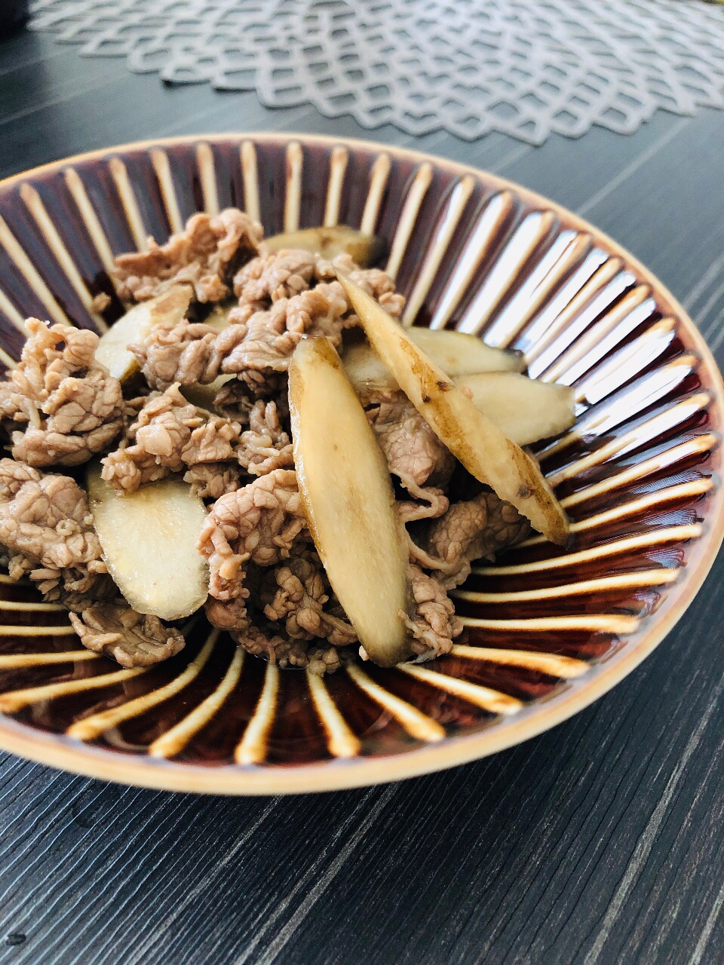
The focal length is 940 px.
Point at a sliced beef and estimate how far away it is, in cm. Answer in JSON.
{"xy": [191, 258], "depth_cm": 21.3}
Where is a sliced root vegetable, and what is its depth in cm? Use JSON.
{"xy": [350, 500], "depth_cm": 16.6}
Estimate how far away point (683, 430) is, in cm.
17.9
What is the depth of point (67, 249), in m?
0.216
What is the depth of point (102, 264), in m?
0.219
